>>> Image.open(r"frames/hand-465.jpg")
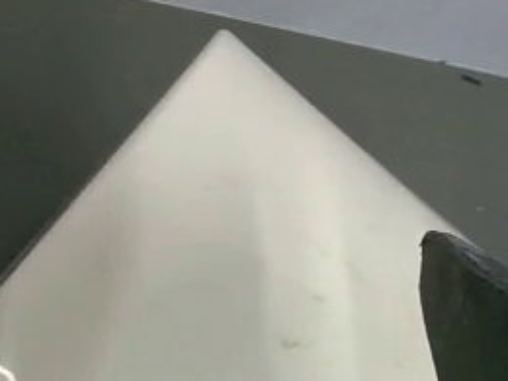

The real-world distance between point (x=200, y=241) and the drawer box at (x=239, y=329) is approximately 0.026 meters.
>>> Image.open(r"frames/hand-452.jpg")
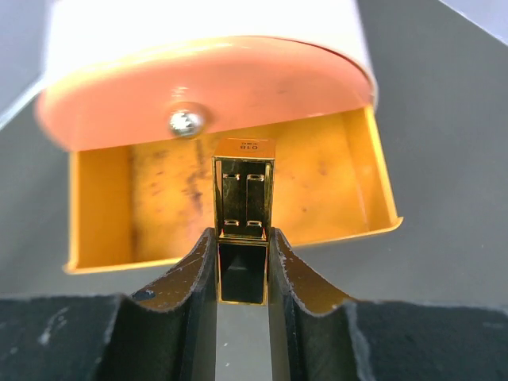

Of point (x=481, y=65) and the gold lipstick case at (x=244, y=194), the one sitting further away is point (x=481, y=65).
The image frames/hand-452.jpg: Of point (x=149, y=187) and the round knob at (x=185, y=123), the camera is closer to the round knob at (x=185, y=123).
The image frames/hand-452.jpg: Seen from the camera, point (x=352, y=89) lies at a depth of 0.178 meters.
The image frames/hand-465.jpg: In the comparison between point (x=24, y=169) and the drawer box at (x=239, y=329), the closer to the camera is the drawer box at (x=239, y=329).
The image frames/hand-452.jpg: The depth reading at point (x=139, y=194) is 0.290 meters.
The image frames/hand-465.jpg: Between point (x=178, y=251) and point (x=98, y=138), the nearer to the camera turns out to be point (x=178, y=251).
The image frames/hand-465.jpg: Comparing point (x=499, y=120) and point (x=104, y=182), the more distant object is point (x=499, y=120).
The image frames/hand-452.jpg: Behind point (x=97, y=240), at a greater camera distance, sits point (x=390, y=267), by 0.102 meters.
